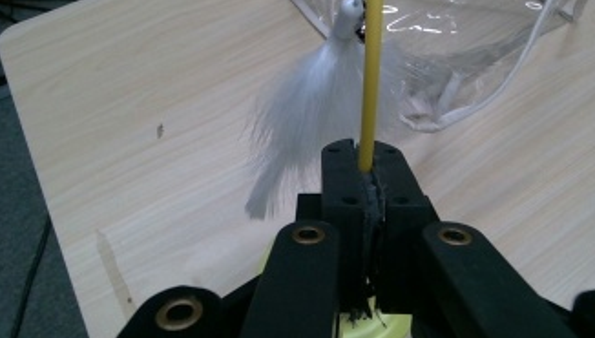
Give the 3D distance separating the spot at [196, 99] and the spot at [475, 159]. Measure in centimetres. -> That's roughly 27.3 cm.
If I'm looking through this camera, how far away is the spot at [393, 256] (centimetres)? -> 8.3 cm from the camera.
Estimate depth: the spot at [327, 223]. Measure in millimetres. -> Roughly 78 mm.
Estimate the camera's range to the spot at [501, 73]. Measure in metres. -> Estimated at 0.389 m.
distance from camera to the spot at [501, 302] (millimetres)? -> 56 mm or so.
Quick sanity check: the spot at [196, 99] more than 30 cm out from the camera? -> yes
